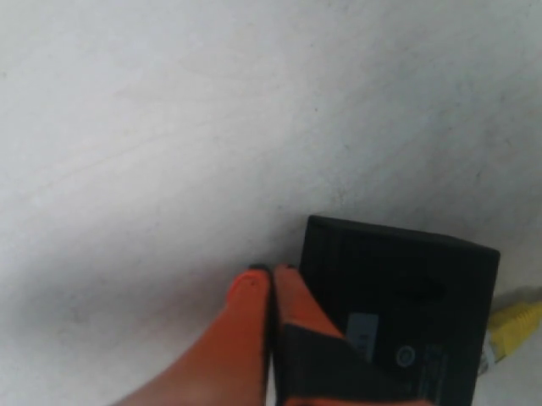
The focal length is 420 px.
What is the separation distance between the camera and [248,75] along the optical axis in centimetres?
12.7

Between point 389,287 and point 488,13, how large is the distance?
110 millimetres

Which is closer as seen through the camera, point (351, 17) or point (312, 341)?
point (312, 341)

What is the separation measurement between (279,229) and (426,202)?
0.183ft

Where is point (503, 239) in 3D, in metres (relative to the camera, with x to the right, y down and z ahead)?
(0.089, 0.021, 0.160)

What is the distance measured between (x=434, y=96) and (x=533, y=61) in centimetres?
4.7

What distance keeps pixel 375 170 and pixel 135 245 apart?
81mm

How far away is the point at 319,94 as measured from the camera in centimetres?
13.4

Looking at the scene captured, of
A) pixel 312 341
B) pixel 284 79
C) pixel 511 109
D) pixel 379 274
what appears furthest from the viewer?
pixel 511 109

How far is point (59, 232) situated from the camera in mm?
114

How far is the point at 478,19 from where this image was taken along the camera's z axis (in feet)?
0.50

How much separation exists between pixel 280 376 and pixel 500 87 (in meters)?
0.13

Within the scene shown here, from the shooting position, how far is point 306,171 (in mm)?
135

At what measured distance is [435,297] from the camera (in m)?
0.11

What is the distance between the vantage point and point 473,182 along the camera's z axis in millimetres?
155

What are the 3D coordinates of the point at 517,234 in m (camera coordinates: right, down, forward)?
(0.096, 0.019, 0.162)

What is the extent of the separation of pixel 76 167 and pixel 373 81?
9.6 cm

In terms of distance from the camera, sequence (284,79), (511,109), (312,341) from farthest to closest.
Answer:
(511,109) > (284,79) > (312,341)

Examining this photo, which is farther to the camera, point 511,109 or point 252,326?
point 511,109

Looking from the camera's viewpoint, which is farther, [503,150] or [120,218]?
[503,150]

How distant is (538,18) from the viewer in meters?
0.16

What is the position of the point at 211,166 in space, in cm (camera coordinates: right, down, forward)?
(-1.8, -0.5, 12.5)

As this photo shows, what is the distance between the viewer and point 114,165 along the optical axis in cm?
11.7
